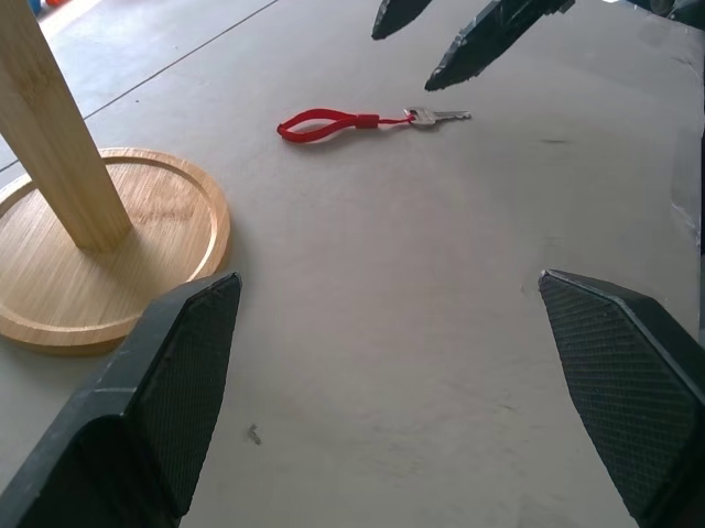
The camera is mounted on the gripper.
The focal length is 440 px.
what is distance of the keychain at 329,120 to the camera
31.1 cm
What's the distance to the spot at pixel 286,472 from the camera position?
17.1 cm
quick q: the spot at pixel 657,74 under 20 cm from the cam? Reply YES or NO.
NO
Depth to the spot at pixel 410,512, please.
16.8 cm
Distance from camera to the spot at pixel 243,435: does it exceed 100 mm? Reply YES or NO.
YES
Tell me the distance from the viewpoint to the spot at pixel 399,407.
19.3 cm
